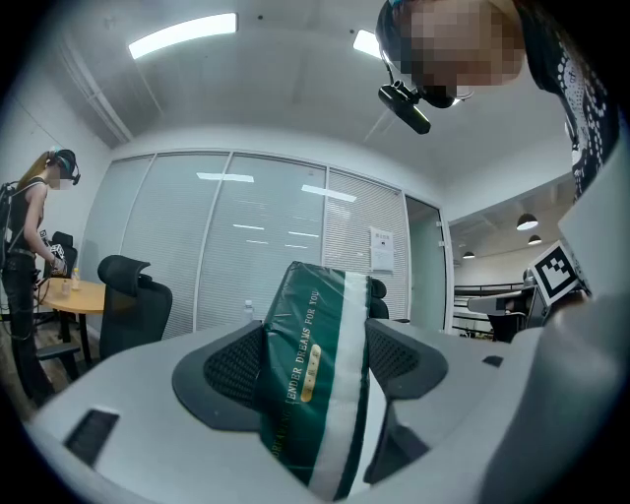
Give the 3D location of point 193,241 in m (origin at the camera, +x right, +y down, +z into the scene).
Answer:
(-1.066, -0.081, 1.121)

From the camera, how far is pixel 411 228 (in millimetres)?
2011

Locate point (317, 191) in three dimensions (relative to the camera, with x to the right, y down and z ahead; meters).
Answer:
(0.053, -0.620, 1.483)

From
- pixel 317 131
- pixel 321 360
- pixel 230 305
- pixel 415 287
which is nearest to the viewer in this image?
pixel 321 360

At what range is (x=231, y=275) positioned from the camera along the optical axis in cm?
116.1

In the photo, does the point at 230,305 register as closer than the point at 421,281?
Yes

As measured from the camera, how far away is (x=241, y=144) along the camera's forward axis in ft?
4.57

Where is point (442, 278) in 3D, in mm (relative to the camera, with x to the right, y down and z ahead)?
(1977, 418, 1809)

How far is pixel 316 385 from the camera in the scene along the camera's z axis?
0.07 metres

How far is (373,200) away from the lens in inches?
64.41

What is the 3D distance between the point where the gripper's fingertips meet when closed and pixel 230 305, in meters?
1.29

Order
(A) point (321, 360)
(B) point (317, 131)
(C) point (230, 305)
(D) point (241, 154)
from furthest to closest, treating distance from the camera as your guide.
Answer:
(B) point (317, 131), (D) point (241, 154), (C) point (230, 305), (A) point (321, 360)

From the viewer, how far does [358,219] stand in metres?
1.53

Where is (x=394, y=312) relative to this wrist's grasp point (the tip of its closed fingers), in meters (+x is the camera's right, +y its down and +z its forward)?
(0.893, 0.629, 1.332)

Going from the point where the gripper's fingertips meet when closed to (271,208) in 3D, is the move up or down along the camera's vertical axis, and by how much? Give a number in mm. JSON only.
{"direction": "up", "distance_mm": 455}

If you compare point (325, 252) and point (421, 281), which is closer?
point (325, 252)

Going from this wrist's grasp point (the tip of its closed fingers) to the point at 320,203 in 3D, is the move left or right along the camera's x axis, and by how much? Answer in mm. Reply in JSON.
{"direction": "right", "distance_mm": 73}

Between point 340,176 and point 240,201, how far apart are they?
1.11 m

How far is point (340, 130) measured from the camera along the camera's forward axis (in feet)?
5.62

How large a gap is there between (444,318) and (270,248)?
8.492 feet

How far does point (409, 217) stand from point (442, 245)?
730 millimetres

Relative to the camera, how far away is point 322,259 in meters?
1.36

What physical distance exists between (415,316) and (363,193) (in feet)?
6.43

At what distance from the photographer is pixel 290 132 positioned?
1.56 m

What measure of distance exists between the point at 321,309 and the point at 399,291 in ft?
5.78

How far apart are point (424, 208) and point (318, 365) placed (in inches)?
106.20
